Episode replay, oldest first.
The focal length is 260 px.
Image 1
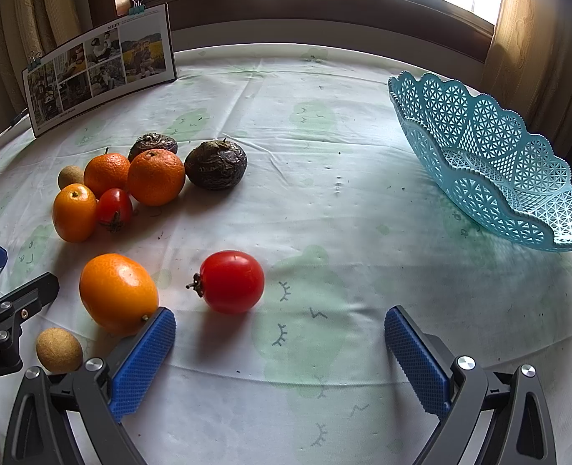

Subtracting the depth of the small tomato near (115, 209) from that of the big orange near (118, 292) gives -45 mm.
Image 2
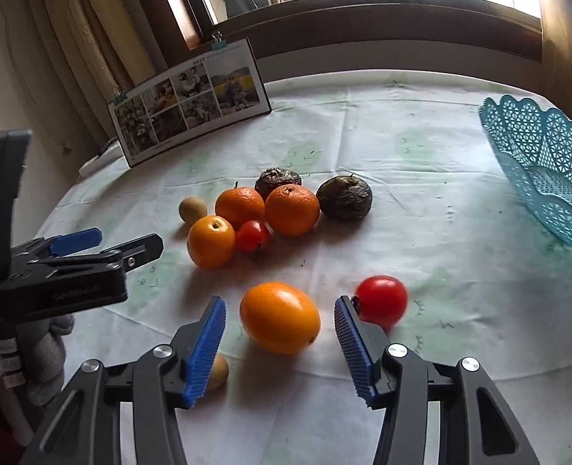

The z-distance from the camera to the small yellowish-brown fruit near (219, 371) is 120 mm.
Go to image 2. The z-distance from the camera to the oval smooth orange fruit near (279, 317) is 114 mm.
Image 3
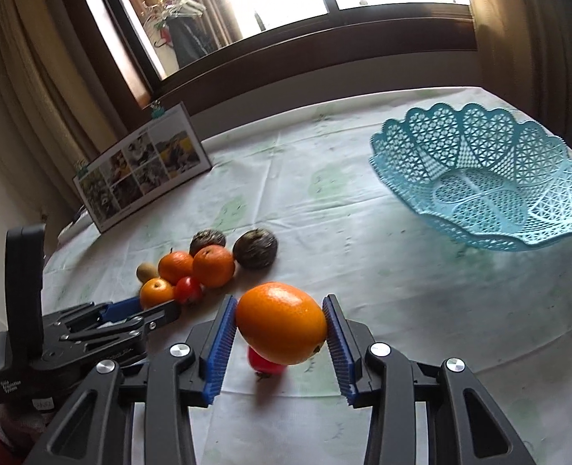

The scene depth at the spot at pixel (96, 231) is 478 mm.
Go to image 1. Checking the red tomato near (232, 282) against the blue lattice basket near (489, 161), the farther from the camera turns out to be the blue lattice basket.
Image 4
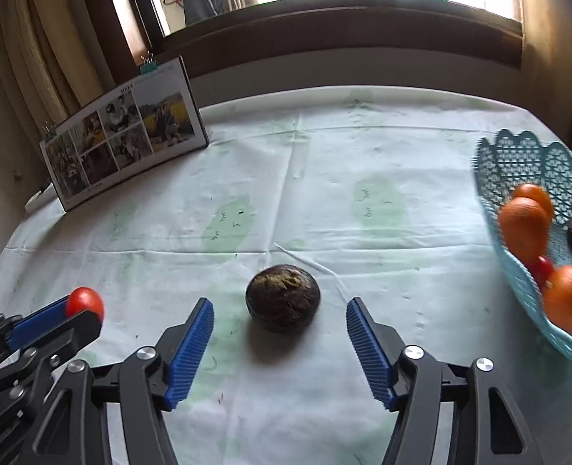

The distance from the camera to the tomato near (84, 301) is 108 mm.
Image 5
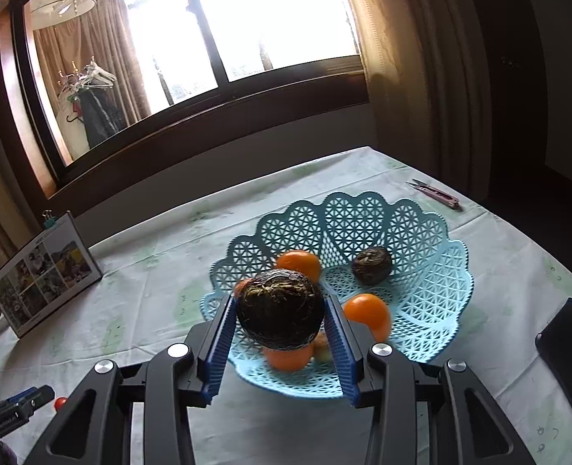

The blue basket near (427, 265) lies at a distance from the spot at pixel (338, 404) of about 137 mm.
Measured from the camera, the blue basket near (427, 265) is 201 mm away.
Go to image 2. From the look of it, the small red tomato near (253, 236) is 173 mm from the camera.
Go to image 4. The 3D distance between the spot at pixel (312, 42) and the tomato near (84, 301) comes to 691 mm.
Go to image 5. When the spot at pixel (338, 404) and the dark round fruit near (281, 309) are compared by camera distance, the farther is the spot at pixel (338, 404).
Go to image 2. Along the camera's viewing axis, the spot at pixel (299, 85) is 423 mm out.
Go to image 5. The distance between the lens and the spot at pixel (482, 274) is 195 mm.
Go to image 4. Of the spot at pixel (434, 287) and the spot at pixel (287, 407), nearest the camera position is the spot at pixel (287, 407).
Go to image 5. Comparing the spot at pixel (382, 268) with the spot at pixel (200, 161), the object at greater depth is the spot at pixel (200, 161).
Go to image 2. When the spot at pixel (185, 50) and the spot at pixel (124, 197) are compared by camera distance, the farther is the spot at pixel (185, 50).
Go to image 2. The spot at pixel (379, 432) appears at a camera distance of 89 mm.
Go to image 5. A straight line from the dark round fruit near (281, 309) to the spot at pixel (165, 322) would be 219 mm long.
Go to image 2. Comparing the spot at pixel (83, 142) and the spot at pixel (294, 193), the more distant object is the spot at pixel (83, 142).
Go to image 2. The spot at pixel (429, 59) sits 518 mm from the camera.
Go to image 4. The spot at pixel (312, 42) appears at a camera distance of 520 mm.
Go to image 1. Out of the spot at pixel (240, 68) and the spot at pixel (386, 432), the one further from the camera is the spot at pixel (240, 68).
